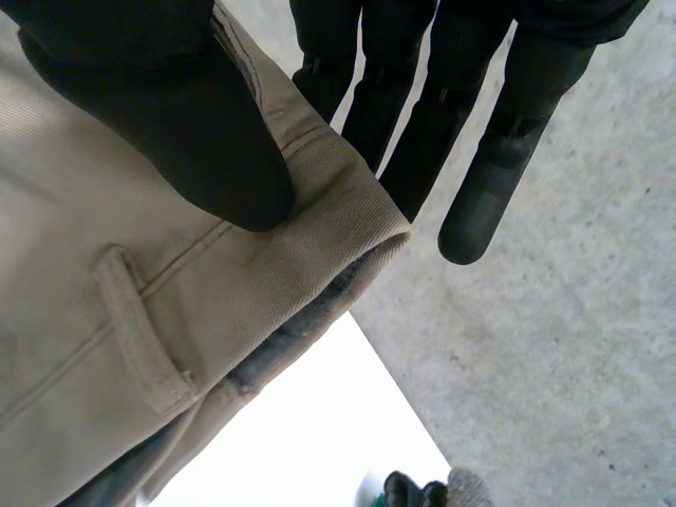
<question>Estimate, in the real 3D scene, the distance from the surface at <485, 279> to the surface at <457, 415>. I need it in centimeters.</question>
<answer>22 cm</answer>
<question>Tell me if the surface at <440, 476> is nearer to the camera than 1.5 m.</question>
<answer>Yes</answer>
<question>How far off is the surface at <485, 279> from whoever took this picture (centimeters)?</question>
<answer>61 cm</answer>
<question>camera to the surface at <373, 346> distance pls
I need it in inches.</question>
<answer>28 in</answer>
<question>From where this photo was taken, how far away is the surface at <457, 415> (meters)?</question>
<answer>0.66 m</answer>
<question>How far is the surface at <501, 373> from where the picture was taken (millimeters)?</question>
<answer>621 mm</answer>
